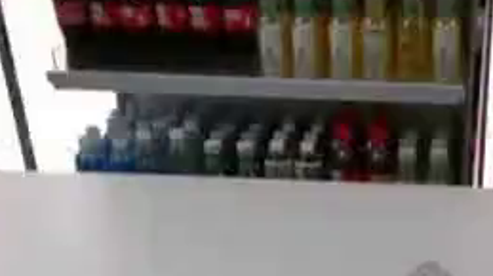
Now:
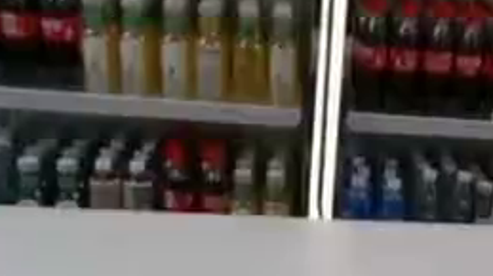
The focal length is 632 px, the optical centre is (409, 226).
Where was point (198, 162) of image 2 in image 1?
[364, 142]
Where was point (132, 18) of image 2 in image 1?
[303, 3]
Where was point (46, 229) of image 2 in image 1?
[235, 199]
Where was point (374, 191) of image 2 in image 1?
out of view
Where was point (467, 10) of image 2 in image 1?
out of view
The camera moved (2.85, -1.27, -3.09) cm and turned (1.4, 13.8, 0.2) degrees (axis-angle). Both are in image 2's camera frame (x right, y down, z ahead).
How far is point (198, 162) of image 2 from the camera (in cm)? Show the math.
In image 1: (364, 142)
Lens distortion: small
Without the rotation = (364, 142) rotated by (-1.4, -13.8, -0.2) degrees = (205, 155)
Disparity in x = 205 − 198 = 7 px, too small to triangulate
Depth by eye ≈ 138.1 cm
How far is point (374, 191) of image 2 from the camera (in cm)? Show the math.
In image 1: out of view, so can't triangulate
Depth by eye ≈ 146.0 cm
